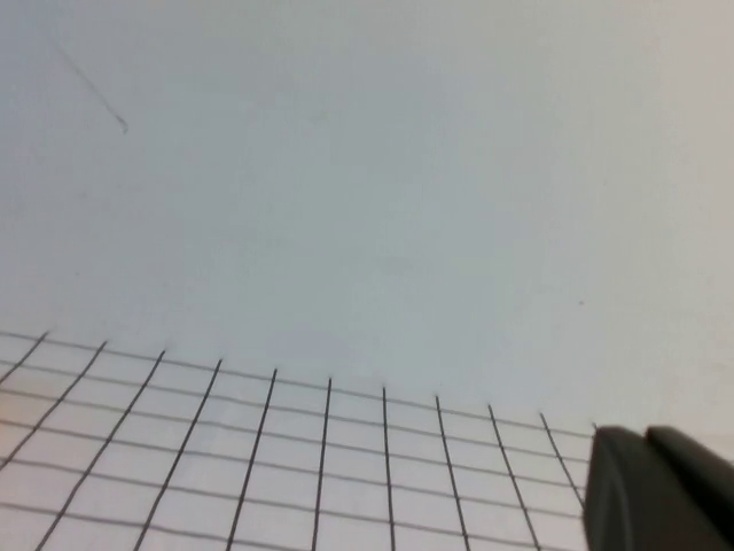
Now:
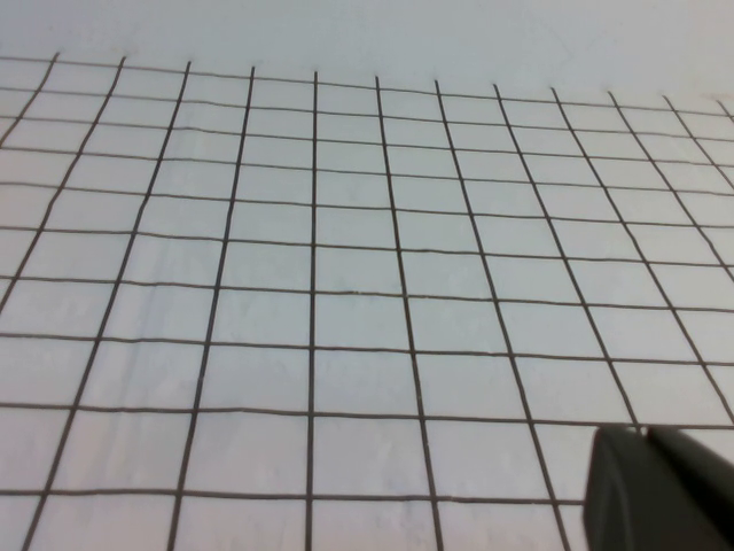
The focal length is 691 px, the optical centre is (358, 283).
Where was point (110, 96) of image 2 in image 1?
[145, 387]
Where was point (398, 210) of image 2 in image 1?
[396, 524]
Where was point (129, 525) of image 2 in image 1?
out of view
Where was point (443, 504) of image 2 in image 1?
out of view
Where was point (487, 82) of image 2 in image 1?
[483, 402]
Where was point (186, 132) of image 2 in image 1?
[208, 426]
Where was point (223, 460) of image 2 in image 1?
out of view
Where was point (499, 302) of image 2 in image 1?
out of view
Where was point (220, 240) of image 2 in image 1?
[225, 541]
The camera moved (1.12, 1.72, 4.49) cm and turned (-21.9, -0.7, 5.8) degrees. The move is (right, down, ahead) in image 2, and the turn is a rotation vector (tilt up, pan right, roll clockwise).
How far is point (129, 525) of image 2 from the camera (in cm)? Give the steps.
In image 1: out of view, so can't triangulate
Estimated depth ≈ 24.5 cm
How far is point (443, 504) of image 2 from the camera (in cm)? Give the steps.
In image 1: out of view, so can't triangulate
Estimated depth ≈ 26.4 cm
